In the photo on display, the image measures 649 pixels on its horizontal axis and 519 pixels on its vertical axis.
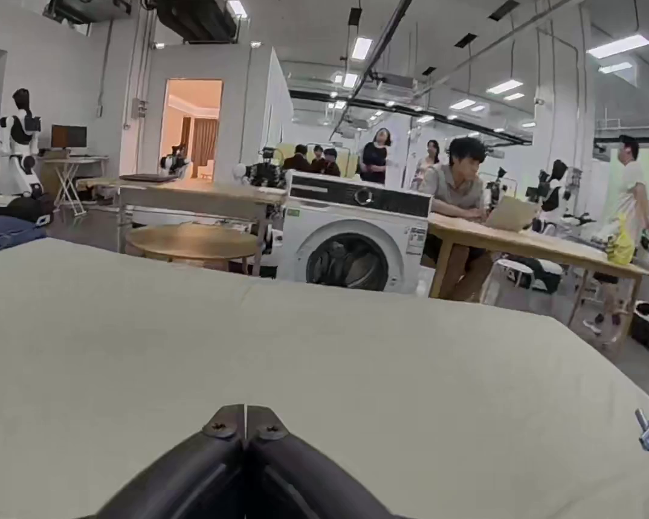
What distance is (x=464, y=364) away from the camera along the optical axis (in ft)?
2.044

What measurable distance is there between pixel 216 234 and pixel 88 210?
11.358ft

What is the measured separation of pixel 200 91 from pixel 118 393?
6.895 meters

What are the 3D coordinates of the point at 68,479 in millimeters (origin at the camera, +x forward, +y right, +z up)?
(213, -224, -212)

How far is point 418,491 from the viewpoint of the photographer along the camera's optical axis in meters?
0.315

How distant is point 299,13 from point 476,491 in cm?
943.9

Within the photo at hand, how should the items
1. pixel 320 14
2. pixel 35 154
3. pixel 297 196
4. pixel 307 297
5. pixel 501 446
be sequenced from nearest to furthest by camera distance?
pixel 501 446, pixel 307 297, pixel 297 196, pixel 35 154, pixel 320 14

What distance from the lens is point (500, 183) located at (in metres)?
5.985

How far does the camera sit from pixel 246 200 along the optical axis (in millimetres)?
1419

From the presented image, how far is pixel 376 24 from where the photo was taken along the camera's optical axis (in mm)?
7530

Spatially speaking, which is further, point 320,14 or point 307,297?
point 320,14

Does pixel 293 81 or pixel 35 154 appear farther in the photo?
pixel 293 81

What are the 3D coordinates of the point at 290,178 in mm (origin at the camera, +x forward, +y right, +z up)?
(1329, -128, 319)

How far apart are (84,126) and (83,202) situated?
1.533 meters

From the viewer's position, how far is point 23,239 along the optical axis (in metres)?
0.762

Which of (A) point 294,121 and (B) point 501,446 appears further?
(A) point 294,121

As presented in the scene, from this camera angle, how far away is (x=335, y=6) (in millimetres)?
6947

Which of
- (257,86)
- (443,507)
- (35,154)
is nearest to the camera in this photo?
(443,507)

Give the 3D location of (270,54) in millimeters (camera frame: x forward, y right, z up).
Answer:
(5531, -819, 3762)

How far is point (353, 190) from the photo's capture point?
1330mm

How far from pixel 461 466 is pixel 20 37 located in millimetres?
5973

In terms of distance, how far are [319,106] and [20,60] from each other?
650.6cm

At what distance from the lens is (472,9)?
6.130 metres
